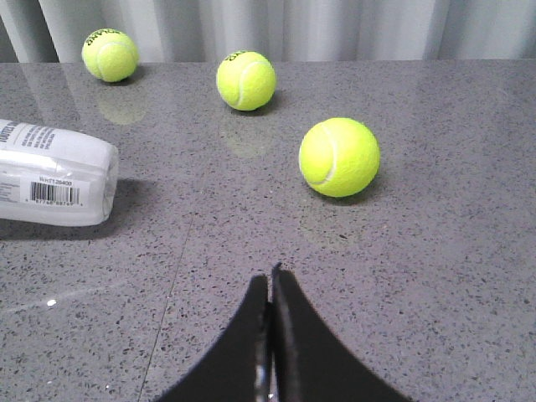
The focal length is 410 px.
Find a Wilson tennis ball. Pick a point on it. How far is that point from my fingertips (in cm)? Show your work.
Where the fingertips would meet: at (275, 304), depth ≈ 11.7 cm
Wilson tennis ball: at (110, 58), depth ≈ 52.0 cm
Forward = object depth − fingertip depth = 52.0 − 11.7 = 40.3 cm
Right of the fingertips ≈ -19.6 cm
Down from the fingertips ≈ -19.9 cm
Distance = √(forward² + right² + down²) = √(40.3² + (-19.6)² + (-19.9)²) = 49.0 cm
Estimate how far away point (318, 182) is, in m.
0.338
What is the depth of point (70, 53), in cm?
62.6
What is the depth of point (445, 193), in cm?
36.1
